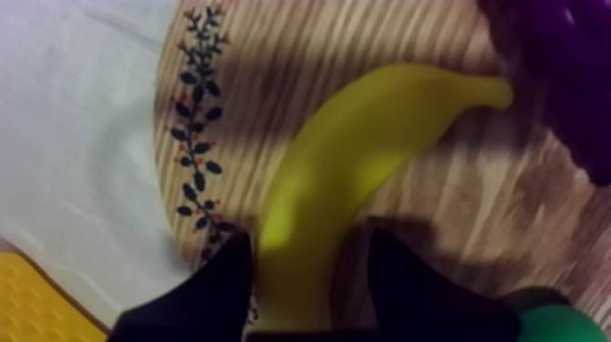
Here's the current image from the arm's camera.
(1) In this image, which is closer: the spot at pixel 229,57 or the spot at pixel 102,118?
Solution: The spot at pixel 229,57
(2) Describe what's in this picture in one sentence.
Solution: A wrist-camera view of a yellow banana on a round wooden board with a leafy vine pattern on its rim, with dark gripper fingers at the bottom, something purple at the upper right and a green object at the lower right.
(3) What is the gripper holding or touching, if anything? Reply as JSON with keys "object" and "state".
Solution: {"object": "banana", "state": "between the fingers, contact not clear"}
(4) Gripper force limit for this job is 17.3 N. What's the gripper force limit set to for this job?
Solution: The gripper force limit is 17.3 N.
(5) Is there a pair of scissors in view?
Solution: No, no scissors visible.
(6) I need to know: is the spot at pixel 141,115 nearer the camera than the spot at pixel 509,147 is? (Y/N)
Solution: N
(7) Depth of the banana seen at 364,145 from the viewer?
Solution: 11.6 centimeters
